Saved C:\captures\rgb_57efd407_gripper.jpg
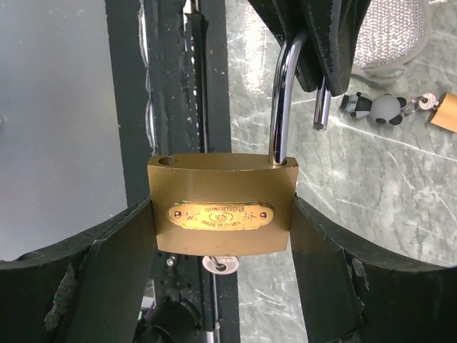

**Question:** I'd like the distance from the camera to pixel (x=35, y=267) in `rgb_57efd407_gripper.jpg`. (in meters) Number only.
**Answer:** 0.061

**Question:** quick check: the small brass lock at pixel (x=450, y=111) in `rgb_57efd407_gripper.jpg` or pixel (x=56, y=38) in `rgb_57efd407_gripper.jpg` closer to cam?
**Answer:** small brass lock at pixel (x=450, y=111) in `rgb_57efd407_gripper.jpg`

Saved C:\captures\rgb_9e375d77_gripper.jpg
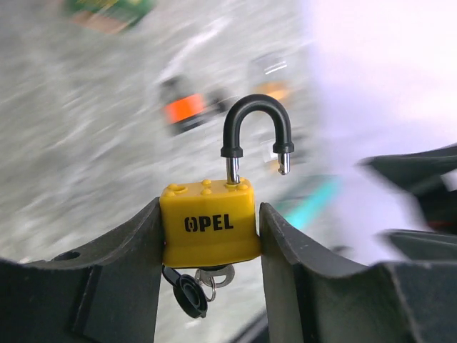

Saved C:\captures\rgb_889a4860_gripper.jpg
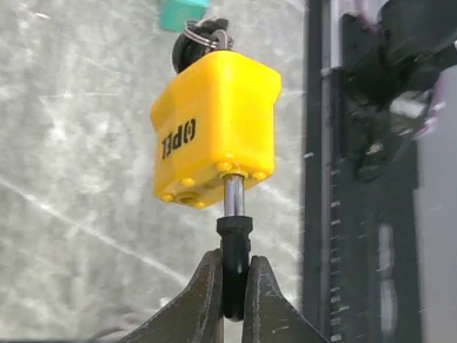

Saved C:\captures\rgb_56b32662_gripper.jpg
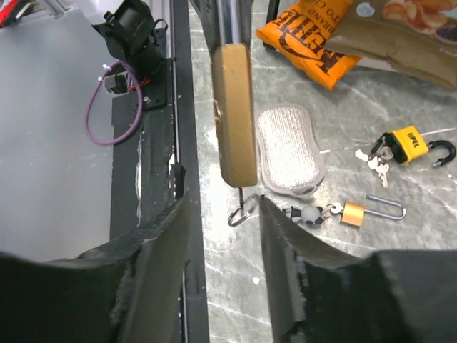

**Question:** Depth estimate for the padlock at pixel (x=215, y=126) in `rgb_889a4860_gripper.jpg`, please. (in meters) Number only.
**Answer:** 0.132

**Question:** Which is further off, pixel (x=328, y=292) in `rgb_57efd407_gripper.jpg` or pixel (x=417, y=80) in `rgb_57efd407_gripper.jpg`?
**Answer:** pixel (x=417, y=80) in `rgb_57efd407_gripper.jpg`

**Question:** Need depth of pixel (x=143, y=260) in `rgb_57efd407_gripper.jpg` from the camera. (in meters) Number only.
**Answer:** 0.123

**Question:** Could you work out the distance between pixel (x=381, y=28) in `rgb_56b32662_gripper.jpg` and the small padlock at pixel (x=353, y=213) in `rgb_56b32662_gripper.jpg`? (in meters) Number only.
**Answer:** 0.282

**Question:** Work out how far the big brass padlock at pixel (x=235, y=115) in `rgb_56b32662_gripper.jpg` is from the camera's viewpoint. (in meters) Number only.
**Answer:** 0.102

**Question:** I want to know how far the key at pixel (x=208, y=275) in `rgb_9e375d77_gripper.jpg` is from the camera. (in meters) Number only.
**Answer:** 0.139

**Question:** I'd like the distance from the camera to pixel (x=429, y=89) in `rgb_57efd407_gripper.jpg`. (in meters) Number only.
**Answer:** 0.276

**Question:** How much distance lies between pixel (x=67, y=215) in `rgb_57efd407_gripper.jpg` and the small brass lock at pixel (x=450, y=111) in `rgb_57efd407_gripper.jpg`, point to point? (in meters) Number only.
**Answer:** 0.501

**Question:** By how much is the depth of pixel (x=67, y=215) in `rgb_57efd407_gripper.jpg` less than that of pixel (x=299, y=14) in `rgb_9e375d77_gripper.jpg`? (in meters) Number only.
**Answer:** 0.167

